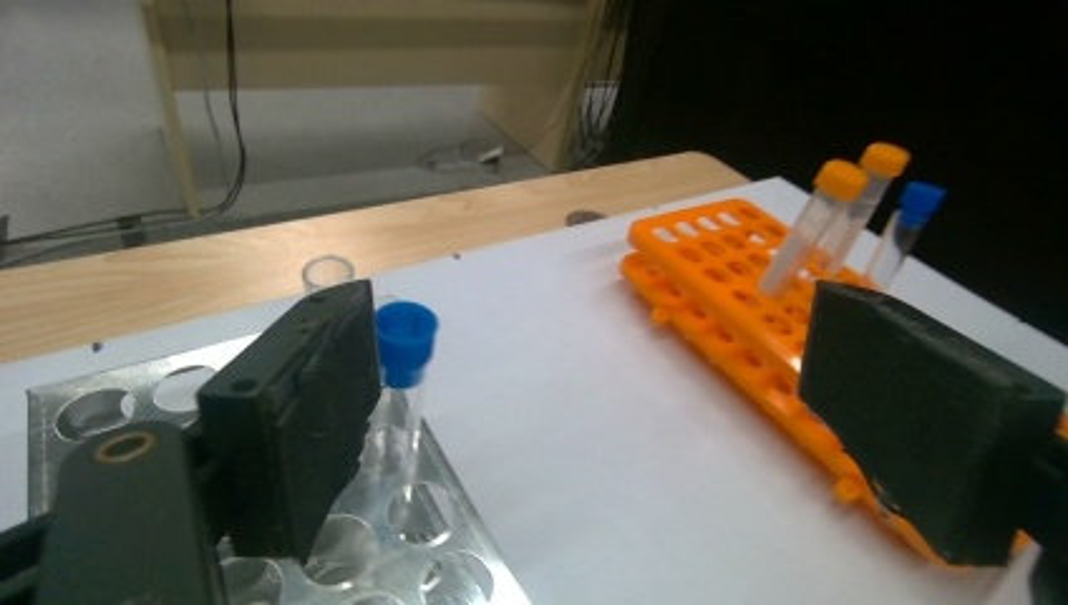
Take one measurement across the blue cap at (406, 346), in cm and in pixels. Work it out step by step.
Real size ≈ 1.9 cm
Edges: (406, 303), (406, 386)
Apparent size = 386 - 303 = 83 px
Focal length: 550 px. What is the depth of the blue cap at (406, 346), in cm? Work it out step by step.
Depth = focal length * real size / apparent size = 550 * 1.9 / 83 = 12.6 cm
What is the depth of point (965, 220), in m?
0.950
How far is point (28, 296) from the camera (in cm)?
30.1
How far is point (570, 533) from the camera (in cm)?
23.6
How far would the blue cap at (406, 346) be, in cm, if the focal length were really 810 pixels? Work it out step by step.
Depth = focal length * real size / apparent size = 810 * 1.9 / 83 = 18.5 cm
